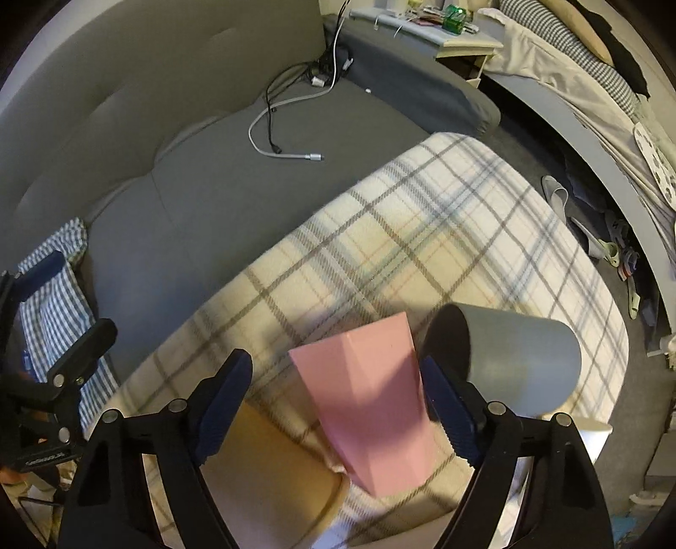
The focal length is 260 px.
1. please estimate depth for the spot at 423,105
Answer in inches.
19 inches.
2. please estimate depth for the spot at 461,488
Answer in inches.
5 inches.
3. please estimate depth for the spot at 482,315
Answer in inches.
5 inches.
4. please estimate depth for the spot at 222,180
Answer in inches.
18 inches.
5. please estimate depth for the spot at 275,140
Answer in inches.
19 inches.
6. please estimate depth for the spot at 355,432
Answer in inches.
4 inches.
